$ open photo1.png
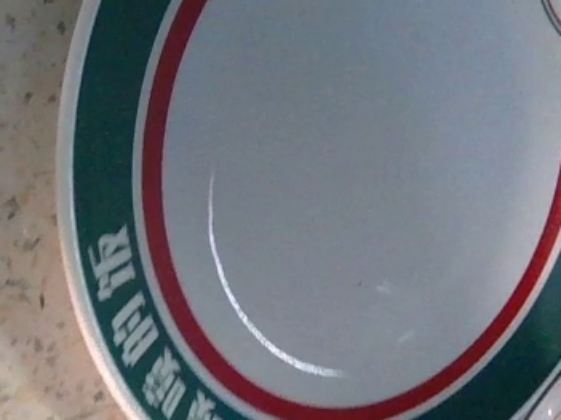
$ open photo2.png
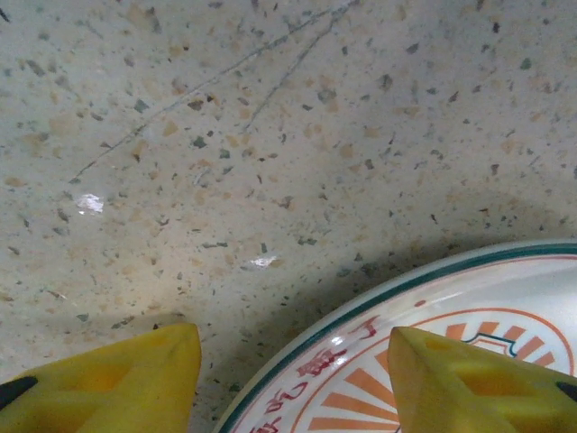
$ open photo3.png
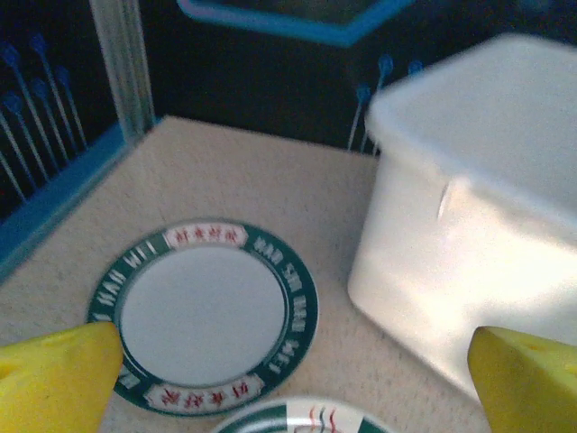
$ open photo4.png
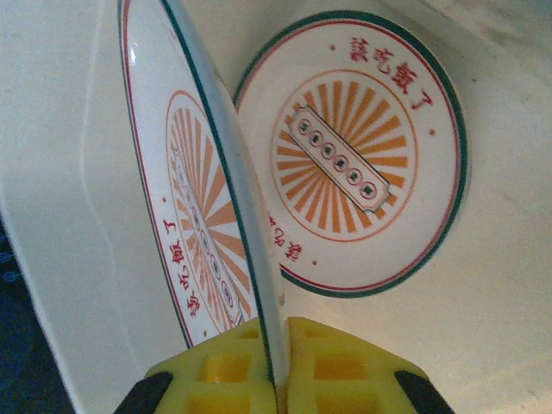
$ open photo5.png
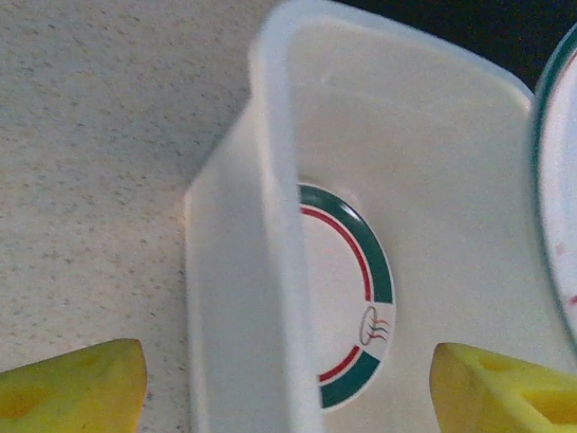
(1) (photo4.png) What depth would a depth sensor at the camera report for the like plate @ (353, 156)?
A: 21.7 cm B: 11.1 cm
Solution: A
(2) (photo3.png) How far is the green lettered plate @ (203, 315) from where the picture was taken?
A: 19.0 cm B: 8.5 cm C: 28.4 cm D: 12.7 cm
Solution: C
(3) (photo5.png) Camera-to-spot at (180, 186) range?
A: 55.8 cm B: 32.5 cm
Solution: B
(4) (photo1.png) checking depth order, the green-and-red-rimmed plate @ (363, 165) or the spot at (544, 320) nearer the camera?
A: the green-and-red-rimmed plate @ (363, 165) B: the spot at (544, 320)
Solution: A
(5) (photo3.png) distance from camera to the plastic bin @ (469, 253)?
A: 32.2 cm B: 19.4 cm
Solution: B
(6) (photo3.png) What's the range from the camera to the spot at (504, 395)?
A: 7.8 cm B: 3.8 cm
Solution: A
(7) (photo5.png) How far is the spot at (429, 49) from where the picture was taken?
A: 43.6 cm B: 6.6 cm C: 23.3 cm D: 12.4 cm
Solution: C
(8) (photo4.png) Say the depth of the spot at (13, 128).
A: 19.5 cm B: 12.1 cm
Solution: A
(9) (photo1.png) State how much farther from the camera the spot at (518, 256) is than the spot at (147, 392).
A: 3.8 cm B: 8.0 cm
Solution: B
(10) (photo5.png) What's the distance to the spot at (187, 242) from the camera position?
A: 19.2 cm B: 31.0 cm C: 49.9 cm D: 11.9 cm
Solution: B
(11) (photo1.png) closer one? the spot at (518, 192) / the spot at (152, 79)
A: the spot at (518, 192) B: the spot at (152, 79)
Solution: B
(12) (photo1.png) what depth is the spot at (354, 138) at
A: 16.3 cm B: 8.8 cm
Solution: A
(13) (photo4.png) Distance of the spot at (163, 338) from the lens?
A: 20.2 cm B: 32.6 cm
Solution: A
